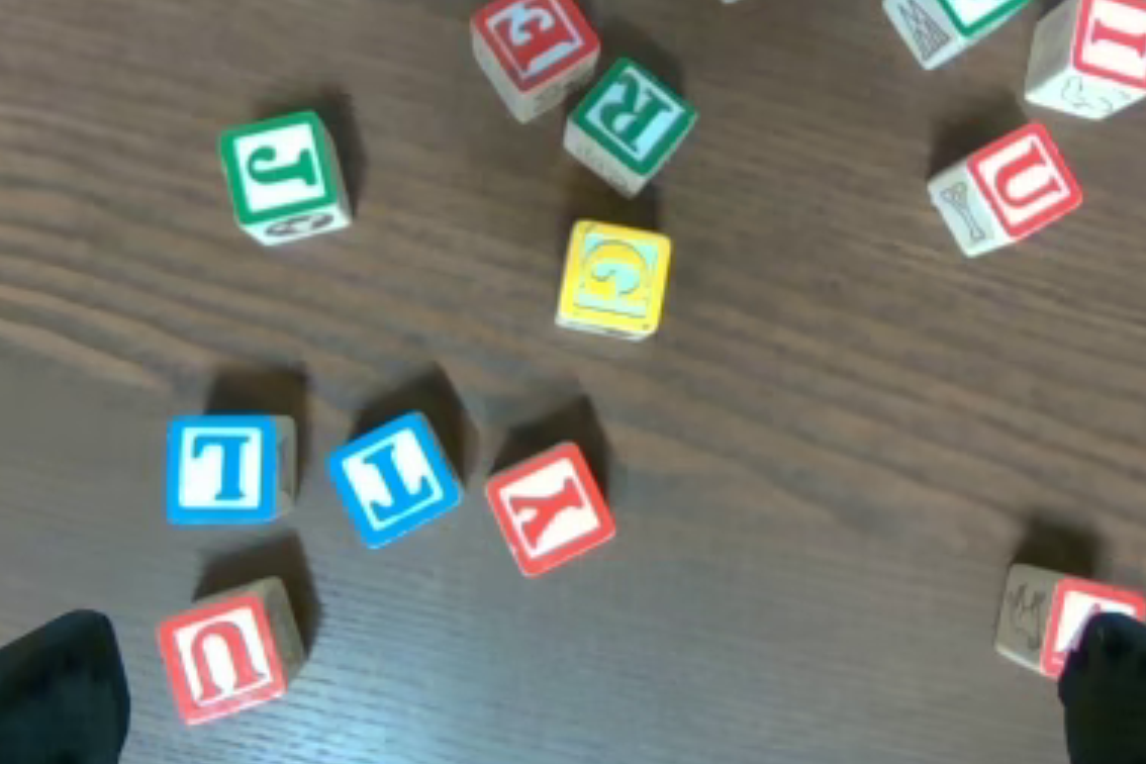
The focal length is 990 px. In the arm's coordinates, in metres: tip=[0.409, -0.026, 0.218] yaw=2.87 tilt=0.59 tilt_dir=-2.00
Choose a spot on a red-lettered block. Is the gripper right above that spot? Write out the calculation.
Red-lettered block: pixel (550, 504)
Going straight down, the gripper lands at: (514, 523)
Error right in the picture ≈ 0.010 m
Error up in the picture ≈ 0.006 m
Picture right, in the arm's axes = (cos(yaw), sin(yaw)) = (cos(2.87), sin(2.87)) = (-0.963, 0.268)
Picture up, in the arm's axes = (-sin(yaw), cos(yaw)) = (-0.268, -0.963)
Move = error right × picture right + error up × picture up = 0.010 × (-0.963, 0.268) + 0.006 × (-0.268, -0.963) = (-0.011, -0.003) m
Goal = tip + move = (0.409, -0.026) + (-0.011, -0.003) = (0.398, -0.029) m
Length of the move = √((-0.011)² + (-0.003)²) = 0.011 m
Lined up (within 0.02 m)? 0.011 < 0.02, so yes
